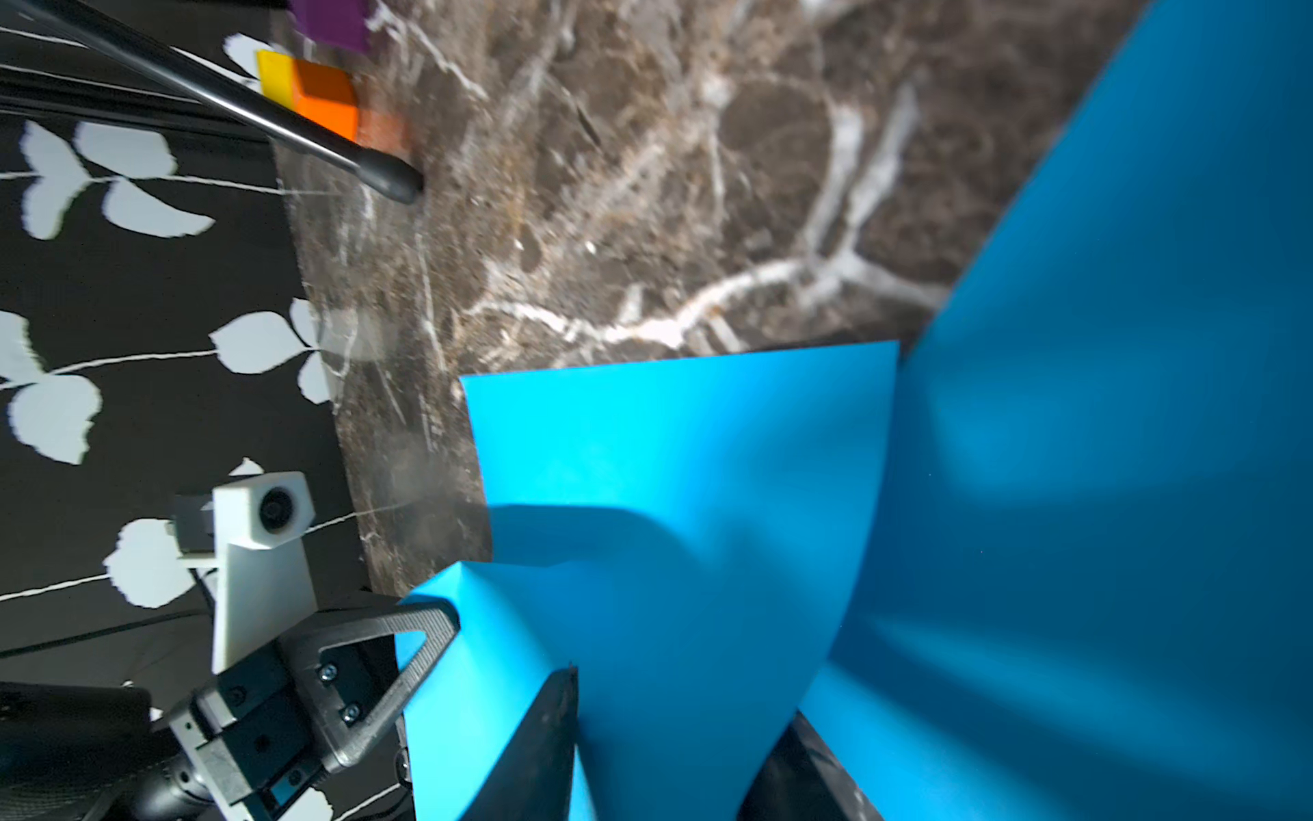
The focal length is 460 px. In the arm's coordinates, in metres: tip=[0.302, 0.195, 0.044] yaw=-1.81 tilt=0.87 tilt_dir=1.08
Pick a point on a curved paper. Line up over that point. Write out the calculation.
Curved paper: at (710, 496)
Spot straight below the gripper: (756, 608)
Offset right in the picture ≈ -0.015 m
Offset up in the picture ≈ 0.025 m
Picture right, in the arm's axes = (cos(yaw), sin(yaw)) = (cos(-1.81), sin(-1.81)) = (-0.237, -0.972)
Picture up, in the arm's axes = (-sin(yaw), cos(yaw)) = (0.972, -0.237)
Move = offset right · picture right + offset up · picture up = -0.015 · (-0.237, -0.972) + 0.025 · (0.972, -0.237) = (0.028, 0.009) m
Target = tip + move = (0.302, 0.195) + (0.028, 0.009) = (0.330, 0.204) m
Distance to move = √(0.028² + 0.009²) = 0.029 m
Lined up to begin with (within 0.02 m)? 0.029 ≥ 0.02, so no
